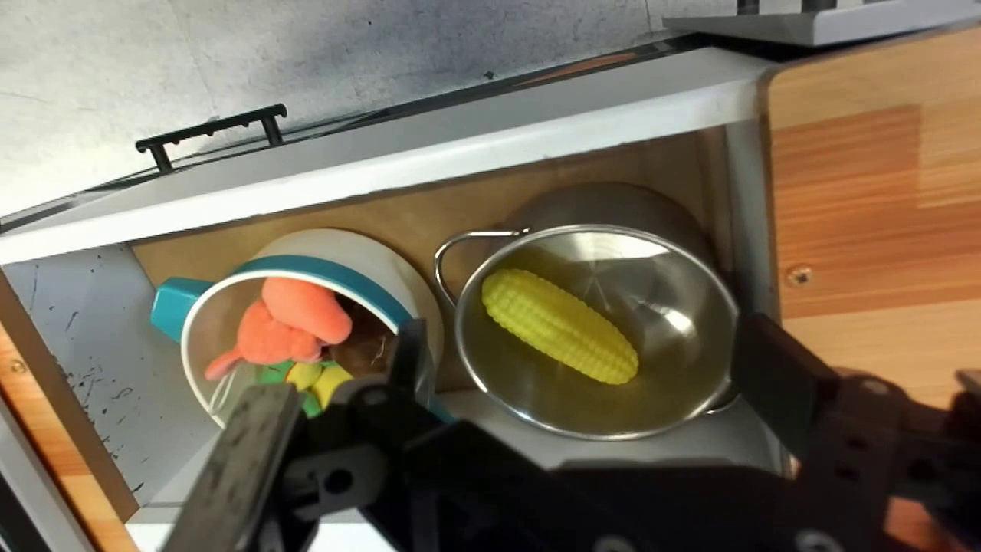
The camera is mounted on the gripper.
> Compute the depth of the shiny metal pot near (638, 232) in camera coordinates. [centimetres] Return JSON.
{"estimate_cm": 21.8}
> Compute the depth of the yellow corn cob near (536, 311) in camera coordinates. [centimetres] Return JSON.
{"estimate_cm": 27.3}
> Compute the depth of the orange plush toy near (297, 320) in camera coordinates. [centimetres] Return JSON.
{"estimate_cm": 26.1}
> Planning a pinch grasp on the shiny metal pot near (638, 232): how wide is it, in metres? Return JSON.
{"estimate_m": 0.120}
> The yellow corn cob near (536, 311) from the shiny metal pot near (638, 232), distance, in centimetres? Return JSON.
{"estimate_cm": 7.4}
